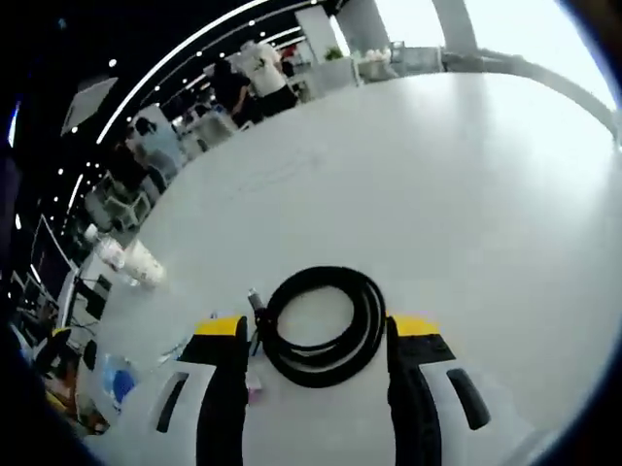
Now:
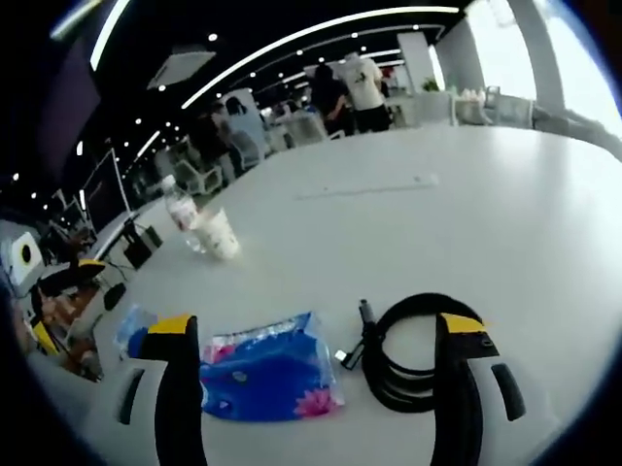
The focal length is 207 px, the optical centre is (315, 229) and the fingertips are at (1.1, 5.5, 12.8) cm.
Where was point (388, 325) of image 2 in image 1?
[280, 308]
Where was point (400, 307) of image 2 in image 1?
[286, 288]
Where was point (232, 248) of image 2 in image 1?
[158, 273]
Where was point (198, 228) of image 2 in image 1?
[125, 265]
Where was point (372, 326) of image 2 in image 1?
[262, 312]
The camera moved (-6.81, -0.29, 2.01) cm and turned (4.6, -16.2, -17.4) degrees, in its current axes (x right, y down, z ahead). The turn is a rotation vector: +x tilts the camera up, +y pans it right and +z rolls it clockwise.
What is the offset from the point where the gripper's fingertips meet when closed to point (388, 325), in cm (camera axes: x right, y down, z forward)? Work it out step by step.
Match in image 1: (280, 308)
Lens distortion: too large to triangulate
Estimated depth: about 15.5 cm
Right of the camera: about 6.3 cm
Down from the camera: about 8.3 cm
Offset = (right, down, depth) - fingertips = (6.3, 8.3, 15.5) - (1.1, 5.5, 12.8) = (5.2, 2.8, 2.7) cm
Between the fingers? no
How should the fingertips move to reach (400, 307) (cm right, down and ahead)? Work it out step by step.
Match in image 1: (286, 288)
Lens distortion: too large to triangulate
Estimated depth: about 16.2 cm
Right of the camera: about 7.6 cm
Down from the camera: about 6.9 cm
Offset = (right, down, depth) - fingertips = (7.6, 6.9, 16.2) - (1.1, 5.5, 12.8) = (6.5, 1.4, 3.4) cm
Between the fingers? no
